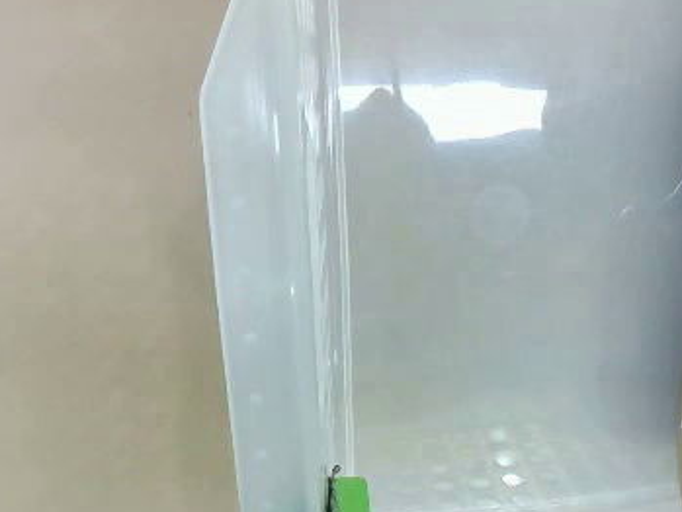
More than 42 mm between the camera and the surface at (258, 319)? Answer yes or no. yes
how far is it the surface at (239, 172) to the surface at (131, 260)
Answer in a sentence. The surface at (239, 172) and the surface at (131, 260) are 126 mm apart.
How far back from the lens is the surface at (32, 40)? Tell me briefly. The surface at (32, 40) is at a depth of 191 mm.
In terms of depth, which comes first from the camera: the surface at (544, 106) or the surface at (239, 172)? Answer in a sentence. The surface at (544, 106) and the surface at (239, 172) differ in depth, and the closer of them is the surface at (239, 172).
